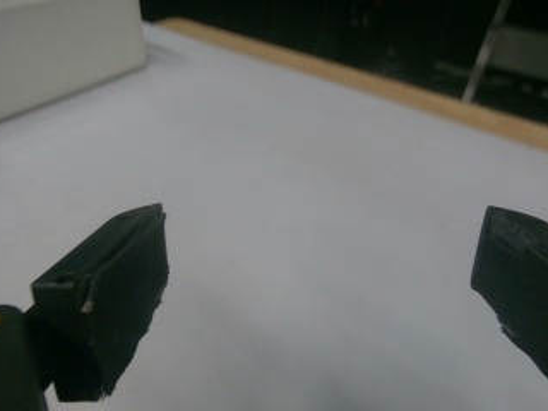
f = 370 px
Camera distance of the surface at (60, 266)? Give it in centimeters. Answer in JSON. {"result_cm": 6.6}
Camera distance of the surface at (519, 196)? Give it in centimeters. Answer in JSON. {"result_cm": 29.5}
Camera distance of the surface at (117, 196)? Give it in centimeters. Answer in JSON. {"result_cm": 28.6}
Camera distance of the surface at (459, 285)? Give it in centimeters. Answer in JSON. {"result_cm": 22.9}
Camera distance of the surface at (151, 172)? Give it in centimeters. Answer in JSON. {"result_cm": 30.9}
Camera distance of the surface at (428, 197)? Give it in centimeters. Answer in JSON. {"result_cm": 29.1}
